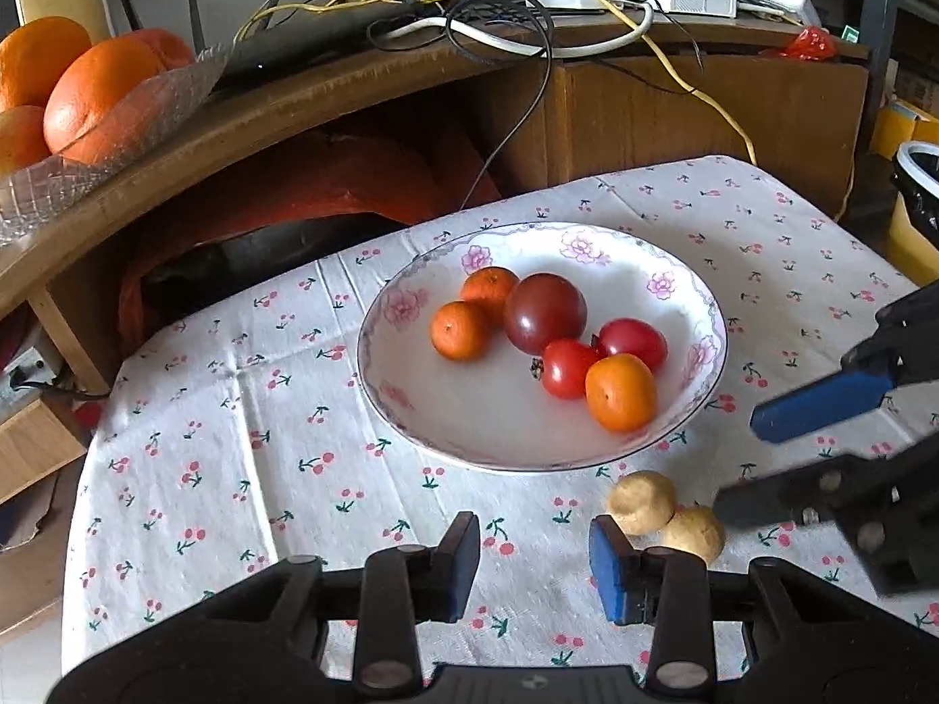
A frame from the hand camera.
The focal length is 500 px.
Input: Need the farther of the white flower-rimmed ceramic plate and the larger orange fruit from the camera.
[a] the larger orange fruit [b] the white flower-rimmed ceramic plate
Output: [b]
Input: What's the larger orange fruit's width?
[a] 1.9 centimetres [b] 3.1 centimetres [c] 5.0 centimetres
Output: [b]
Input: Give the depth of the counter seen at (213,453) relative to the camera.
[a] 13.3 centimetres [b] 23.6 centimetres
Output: [b]
